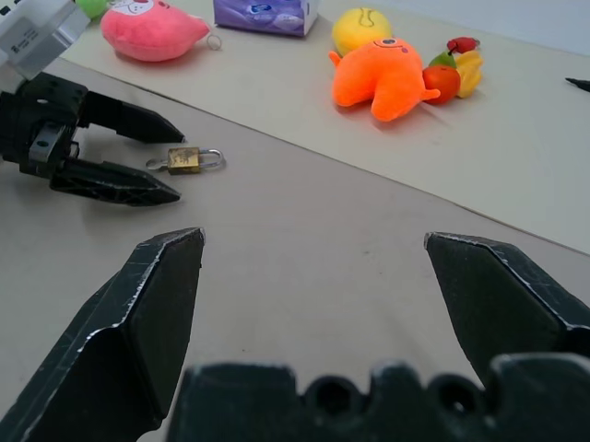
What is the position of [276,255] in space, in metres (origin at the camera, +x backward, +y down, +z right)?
(-0.233, 0.023, -0.010)

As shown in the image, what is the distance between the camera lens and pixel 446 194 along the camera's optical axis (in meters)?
0.29

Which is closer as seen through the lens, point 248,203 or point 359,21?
point 248,203

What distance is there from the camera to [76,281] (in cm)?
20.9

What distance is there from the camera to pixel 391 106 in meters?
0.33

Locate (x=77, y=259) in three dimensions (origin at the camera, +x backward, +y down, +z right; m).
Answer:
(-0.219, 0.024, -0.130)

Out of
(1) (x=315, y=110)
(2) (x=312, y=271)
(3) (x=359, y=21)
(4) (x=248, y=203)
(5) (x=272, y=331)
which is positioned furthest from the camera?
(3) (x=359, y=21)

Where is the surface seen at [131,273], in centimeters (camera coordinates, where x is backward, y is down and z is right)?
(-6.7, 1.0, -3.0)

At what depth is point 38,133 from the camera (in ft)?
0.71

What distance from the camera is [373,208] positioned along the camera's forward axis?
26.9cm

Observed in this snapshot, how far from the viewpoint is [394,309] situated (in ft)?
0.70

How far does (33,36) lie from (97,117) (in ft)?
0.28

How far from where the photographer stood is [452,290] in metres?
0.09

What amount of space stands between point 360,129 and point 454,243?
0.26 metres

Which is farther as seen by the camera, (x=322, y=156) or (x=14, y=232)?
(x=322, y=156)

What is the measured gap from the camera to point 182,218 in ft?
0.81

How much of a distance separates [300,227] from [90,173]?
0.456 ft

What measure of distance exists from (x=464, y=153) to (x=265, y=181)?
7.14 inches

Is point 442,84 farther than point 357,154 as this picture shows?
Yes

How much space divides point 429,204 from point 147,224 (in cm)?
20.3

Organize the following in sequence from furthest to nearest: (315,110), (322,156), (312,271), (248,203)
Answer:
(315,110) > (322,156) > (248,203) > (312,271)

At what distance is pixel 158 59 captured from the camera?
378 millimetres

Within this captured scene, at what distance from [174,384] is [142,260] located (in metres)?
0.03
